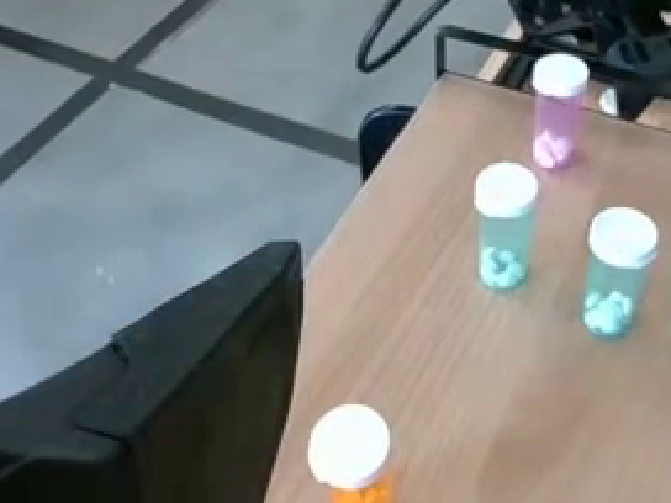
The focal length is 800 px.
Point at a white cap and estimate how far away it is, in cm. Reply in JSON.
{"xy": [349, 437], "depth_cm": 26.2}
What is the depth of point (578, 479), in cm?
31.1
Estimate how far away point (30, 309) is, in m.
1.520
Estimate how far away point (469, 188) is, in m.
0.421
